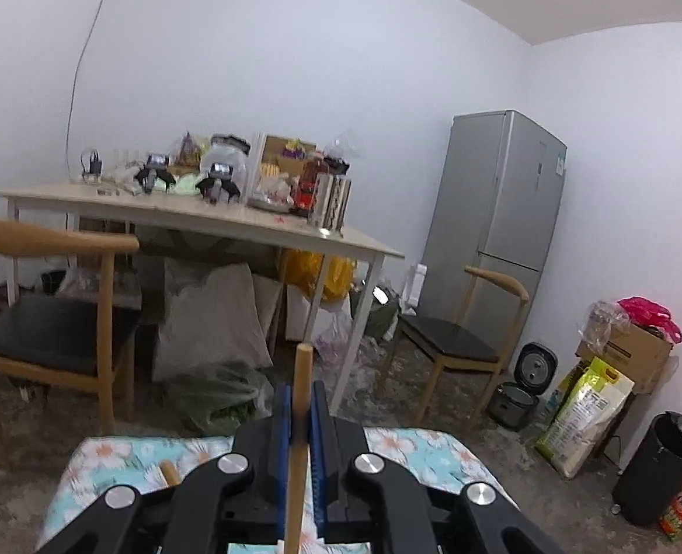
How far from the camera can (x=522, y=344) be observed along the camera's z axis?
225.9cm

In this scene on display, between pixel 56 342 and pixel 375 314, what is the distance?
172.0cm

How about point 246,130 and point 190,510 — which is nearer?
point 190,510

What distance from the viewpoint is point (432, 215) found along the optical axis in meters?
2.471

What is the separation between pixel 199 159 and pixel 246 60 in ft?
2.656

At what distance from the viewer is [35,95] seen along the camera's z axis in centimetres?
120.5

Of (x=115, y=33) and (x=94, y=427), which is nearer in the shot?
(x=94, y=427)

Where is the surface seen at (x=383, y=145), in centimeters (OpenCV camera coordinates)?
(29.7, -86.2, 224.7)

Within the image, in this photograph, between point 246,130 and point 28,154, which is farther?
point 246,130

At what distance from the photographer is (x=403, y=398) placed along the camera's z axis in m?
1.660

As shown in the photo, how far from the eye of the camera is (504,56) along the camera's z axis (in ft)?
7.588

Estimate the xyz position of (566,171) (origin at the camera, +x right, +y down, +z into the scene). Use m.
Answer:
(1.585, -0.756, 2.066)

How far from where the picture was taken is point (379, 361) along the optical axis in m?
1.643

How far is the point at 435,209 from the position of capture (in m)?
2.445

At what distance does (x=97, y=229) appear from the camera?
1.370 metres

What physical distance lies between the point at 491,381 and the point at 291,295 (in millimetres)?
1072

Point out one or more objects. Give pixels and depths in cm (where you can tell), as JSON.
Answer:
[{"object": "cluttered dining table", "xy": [187, 220], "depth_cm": 84.7}, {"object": "grey fridge", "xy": [497, 208], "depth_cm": 187.5}, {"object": "pale wooden chopstick", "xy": [302, 366], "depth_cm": 11.6}, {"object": "black bin", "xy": [661, 465]}]

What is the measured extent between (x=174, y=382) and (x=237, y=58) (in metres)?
1.879
